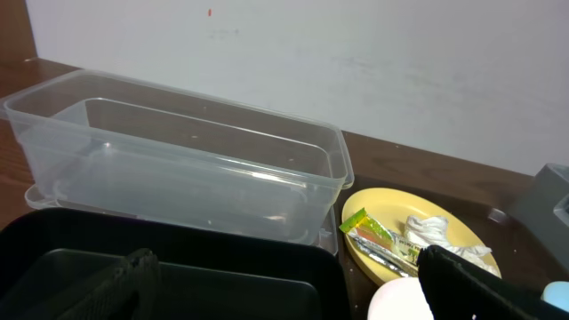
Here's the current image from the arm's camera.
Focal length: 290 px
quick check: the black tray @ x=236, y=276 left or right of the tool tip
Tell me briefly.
Left, judging by the image.
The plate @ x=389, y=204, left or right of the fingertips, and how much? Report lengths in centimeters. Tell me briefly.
Close to 14.5cm to the right.
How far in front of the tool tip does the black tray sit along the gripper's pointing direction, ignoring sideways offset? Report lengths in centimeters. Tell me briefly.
About 12.3cm.
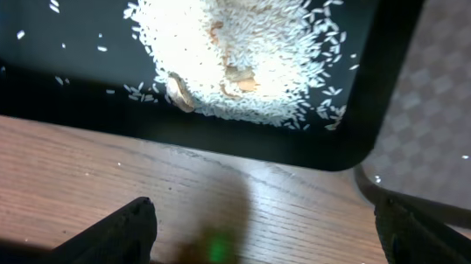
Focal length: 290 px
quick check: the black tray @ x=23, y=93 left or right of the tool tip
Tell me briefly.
Left, judging by the image.
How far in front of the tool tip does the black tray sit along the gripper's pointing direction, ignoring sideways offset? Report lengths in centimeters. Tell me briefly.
About 10.3cm.
